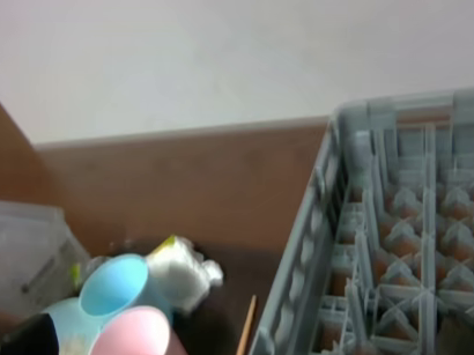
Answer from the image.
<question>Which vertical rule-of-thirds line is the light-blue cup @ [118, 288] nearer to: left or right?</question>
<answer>Left.</answer>
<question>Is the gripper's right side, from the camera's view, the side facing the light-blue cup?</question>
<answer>No.</answer>
